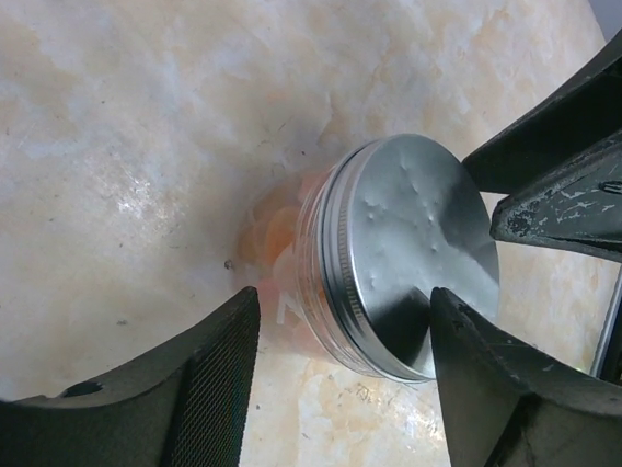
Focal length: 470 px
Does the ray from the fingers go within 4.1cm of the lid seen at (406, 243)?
Yes

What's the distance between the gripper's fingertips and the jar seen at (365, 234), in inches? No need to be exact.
1in

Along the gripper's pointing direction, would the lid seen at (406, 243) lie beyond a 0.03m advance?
No

